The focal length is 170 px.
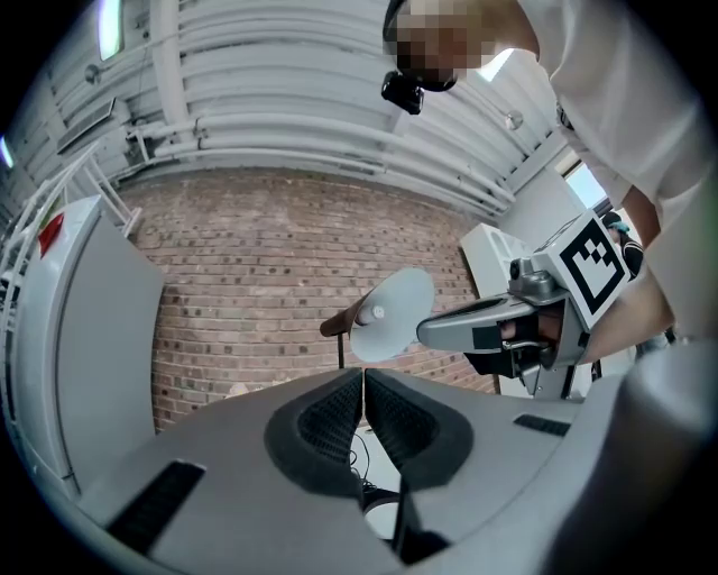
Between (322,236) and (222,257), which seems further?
(322,236)

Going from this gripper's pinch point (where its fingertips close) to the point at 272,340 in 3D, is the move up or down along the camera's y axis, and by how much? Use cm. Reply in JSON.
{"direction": "down", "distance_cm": 20.7}

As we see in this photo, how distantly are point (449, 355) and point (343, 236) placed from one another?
1048 millimetres

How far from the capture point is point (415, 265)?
119.0cm

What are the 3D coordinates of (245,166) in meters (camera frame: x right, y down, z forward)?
(-0.962, -0.997, 1.079)

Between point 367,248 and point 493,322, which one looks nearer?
point 493,322

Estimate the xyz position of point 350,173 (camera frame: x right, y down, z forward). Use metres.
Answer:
(-0.090, -1.025, 1.375)

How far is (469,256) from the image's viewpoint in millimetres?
1309

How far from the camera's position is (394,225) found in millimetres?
1290

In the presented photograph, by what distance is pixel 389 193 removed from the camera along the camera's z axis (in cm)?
145.4

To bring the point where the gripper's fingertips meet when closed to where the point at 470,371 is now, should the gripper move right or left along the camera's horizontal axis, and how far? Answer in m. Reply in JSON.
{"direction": "right", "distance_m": 0.767}

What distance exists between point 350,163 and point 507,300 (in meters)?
1.513

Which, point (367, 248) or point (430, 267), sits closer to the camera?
point (367, 248)

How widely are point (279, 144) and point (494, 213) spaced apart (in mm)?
2752

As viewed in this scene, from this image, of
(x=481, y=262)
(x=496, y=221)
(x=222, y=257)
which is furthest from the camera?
(x=496, y=221)

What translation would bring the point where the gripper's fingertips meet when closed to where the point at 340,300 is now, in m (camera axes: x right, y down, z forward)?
(-0.117, 0.025, 0.804)

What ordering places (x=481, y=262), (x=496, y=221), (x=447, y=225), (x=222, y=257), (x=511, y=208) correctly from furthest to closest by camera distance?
(x=496, y=221)
(x=511, y=208)
(x=447, y=225)
(x=481, y=262)
(x=222, y=257)

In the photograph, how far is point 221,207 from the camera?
889 millimetres

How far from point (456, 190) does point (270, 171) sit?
1.853m

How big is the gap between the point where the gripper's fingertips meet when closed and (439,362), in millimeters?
1057

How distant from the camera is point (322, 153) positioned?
1116mm

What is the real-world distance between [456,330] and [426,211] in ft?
5.557

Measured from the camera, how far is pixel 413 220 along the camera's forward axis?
4.575ft

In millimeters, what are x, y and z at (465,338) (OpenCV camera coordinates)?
(88, 44, 126)

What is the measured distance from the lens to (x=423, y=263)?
1.225 m

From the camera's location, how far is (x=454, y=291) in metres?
1.223

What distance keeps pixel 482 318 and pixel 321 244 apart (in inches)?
39.32
